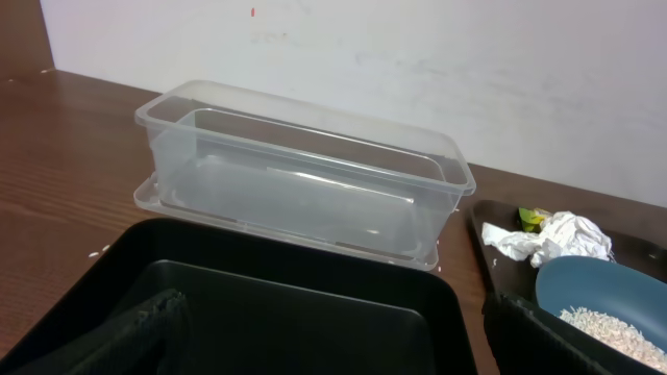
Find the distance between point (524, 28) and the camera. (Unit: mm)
Estimated at 501 millimetres.
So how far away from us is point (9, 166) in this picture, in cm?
It's about 36.0 centimetres away.
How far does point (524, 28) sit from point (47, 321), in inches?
Close to 24.7 inches.
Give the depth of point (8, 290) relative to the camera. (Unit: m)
About 0.247 metres.
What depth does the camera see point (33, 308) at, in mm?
The depth is 238 millimetres.
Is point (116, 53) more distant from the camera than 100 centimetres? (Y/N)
N
